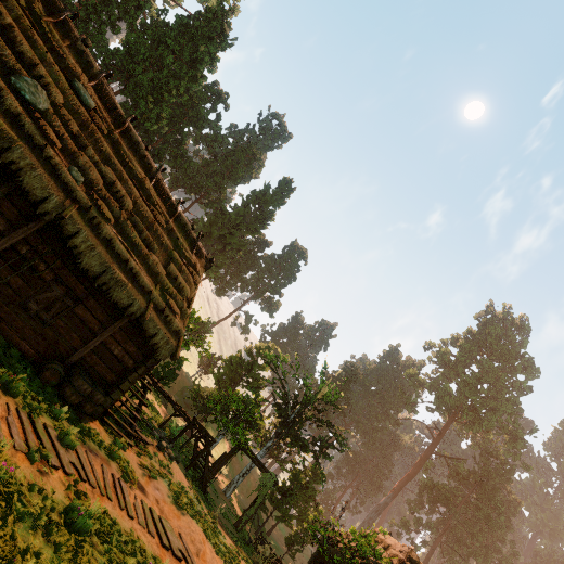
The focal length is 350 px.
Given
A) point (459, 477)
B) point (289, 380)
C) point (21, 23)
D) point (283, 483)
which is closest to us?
point (21, 23)

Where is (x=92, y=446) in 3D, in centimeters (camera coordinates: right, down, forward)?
(-540, 465, 969)

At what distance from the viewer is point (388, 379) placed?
221 feet

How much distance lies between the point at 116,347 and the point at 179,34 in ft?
118

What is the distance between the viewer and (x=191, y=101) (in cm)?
4512

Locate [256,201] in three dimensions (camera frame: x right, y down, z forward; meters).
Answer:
(-4.38, -13.37, 56.41)

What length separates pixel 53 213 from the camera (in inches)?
357

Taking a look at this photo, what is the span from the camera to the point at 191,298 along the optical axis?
15178mm

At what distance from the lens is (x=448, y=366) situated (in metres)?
62.0

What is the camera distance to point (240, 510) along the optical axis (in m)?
32.7

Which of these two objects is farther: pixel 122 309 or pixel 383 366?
pixel 383 366

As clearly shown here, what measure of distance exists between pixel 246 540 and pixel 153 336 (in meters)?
16.6

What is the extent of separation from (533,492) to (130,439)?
9830 cm

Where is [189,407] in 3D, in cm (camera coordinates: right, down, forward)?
(-1167, 1548, 4303)

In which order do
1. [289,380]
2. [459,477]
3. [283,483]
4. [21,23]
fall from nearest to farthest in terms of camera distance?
[21,23]
[283,483]
[459,477]
[289,380]

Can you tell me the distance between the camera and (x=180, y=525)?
11025mm

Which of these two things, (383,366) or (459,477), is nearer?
(459,477)

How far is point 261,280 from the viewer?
6020cm

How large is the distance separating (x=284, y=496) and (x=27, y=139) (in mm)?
32613

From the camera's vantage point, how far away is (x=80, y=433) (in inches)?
373

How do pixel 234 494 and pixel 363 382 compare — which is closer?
pixel 234 494

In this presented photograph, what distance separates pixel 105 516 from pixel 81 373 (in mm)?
4519

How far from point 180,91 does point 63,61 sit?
2970 centimetres
